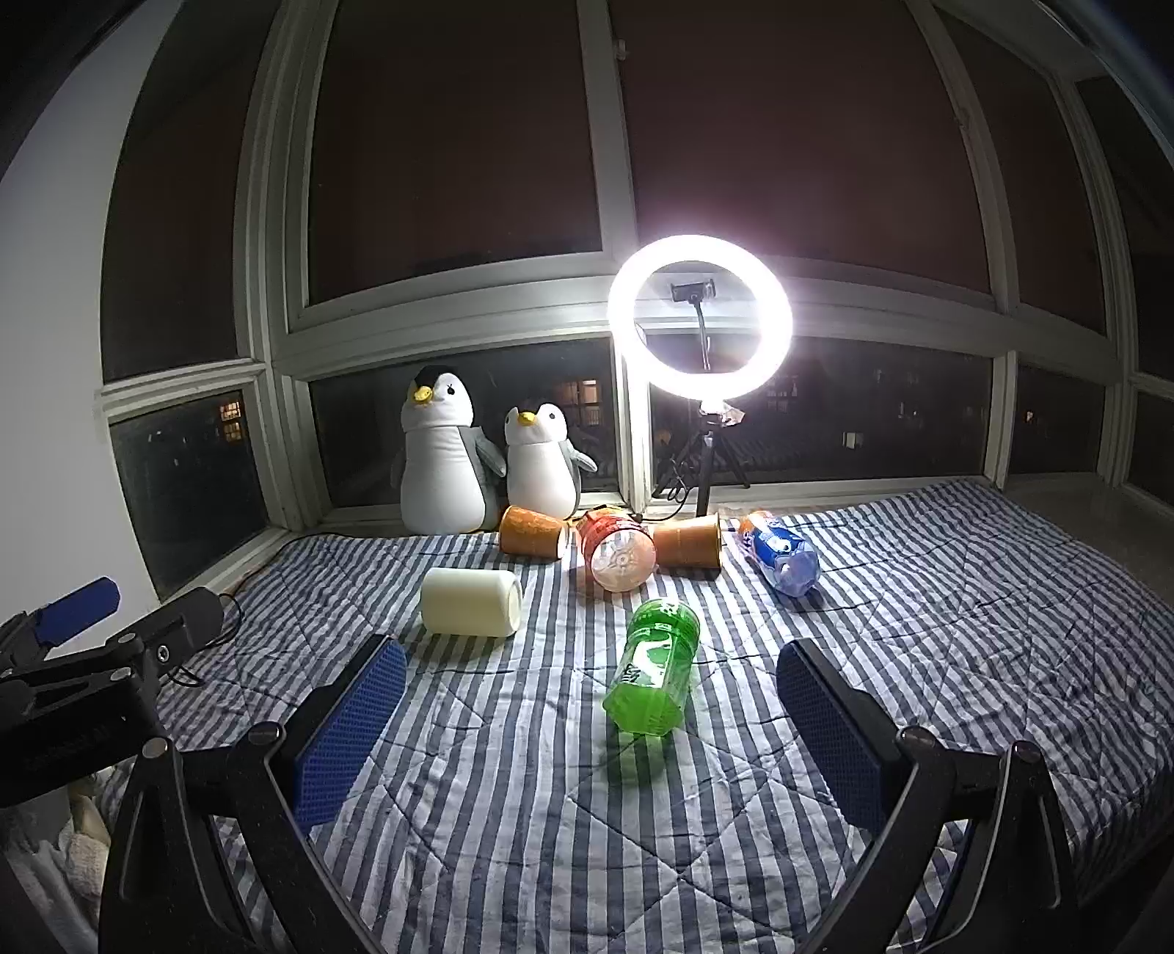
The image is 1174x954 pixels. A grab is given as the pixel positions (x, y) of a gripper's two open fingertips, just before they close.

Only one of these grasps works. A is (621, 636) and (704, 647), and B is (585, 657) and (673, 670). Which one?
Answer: A

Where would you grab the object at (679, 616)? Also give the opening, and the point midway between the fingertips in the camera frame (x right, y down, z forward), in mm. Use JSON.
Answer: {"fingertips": [[612, 661], [704, 671]], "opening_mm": 80, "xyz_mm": [59, 135, 370]}

